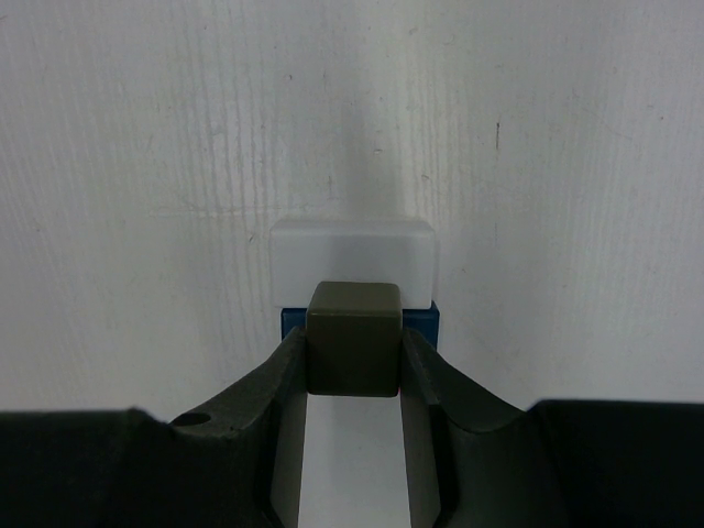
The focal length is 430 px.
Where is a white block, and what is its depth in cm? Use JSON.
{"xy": [314, 252], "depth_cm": 15.2}
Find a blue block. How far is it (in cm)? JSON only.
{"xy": [424, 321], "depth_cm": 16.0}
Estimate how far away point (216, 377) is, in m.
0.181
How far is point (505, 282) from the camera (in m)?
0.170
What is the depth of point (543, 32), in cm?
14.5
